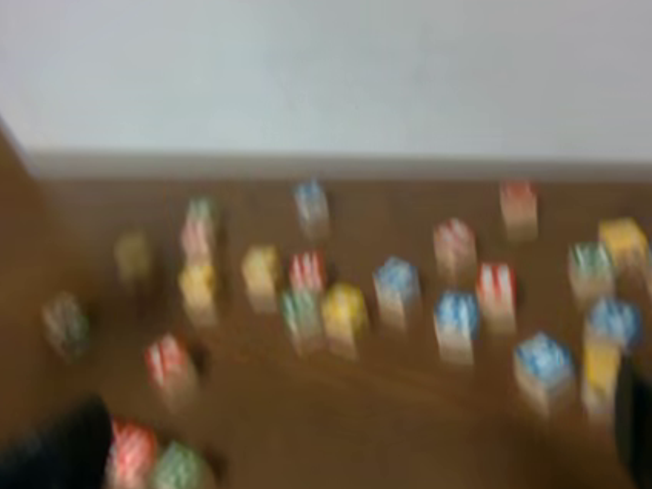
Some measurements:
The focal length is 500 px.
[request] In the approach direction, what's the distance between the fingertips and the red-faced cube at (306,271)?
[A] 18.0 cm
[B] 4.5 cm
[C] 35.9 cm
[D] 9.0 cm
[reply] C
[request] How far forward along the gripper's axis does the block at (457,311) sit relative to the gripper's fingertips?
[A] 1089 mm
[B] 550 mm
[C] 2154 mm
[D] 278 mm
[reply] D
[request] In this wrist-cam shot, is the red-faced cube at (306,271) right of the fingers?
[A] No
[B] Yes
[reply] A
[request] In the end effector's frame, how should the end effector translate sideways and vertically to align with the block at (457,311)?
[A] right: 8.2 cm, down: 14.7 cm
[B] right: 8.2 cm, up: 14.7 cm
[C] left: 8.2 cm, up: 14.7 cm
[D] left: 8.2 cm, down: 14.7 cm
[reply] A
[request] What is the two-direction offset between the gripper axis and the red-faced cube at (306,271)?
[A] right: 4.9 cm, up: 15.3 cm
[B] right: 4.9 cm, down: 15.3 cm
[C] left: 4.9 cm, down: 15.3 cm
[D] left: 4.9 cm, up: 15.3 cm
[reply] C
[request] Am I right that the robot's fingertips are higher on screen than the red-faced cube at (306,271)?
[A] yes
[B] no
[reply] B
